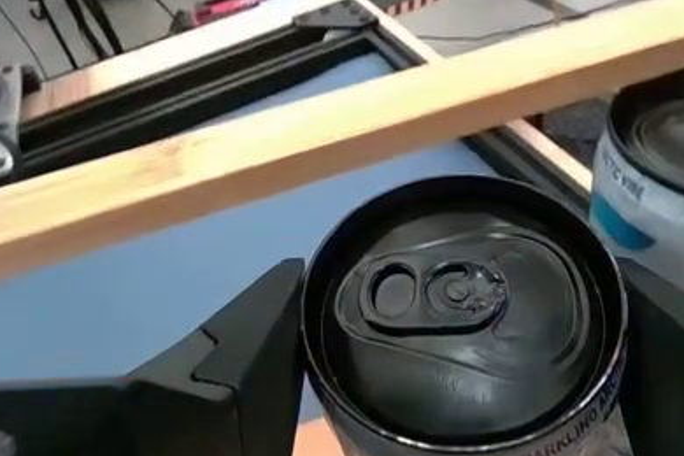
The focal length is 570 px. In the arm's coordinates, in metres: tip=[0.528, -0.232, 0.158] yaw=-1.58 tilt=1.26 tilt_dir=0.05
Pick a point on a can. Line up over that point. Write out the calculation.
Can: pixel (458, 332)
Where the gripper would land: (453, 287)
Gap right in the picture ≈ 0.001 m
Gap up in the picture ≈ -0.020 m
Picture right, in the arm's axes = (cos(yaw), sin(yaw)) = (cos(-1.58), sin(-1.58)) = (-0.009, -1.000)
Picture up, in the arm's axes = (-sin(yaw), cos(yaw)) = (1.000, -0.009)
Move = gap right * picture right + gap up * picture up = 0.001 * (-0.009, -1.000) + (-0.020) * (1.000, -0.009) = (-0.020, -0.001) m
Target = tip + move = (0.528, -0.232) + (-0.020, -0.001) = (0.508, -0.233) m
Distance to move = sqrt((-0.020)^2 + (-0.001)^2) = 0.02002 m
Already lined up (within 0.02 m)? 0.02002 >= 0.02, so no
